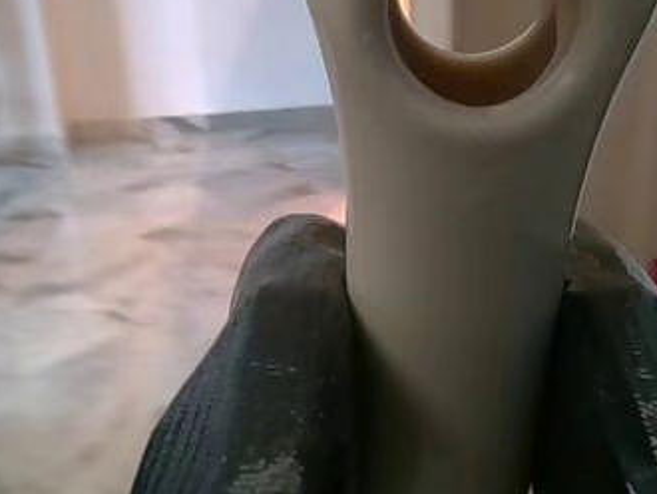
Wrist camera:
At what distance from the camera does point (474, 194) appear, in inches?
approximately 2.5 in
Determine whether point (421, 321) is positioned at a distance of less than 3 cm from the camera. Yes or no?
no
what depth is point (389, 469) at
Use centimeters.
approximately 8.1 cm
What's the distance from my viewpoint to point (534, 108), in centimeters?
approximately 6.2 cm
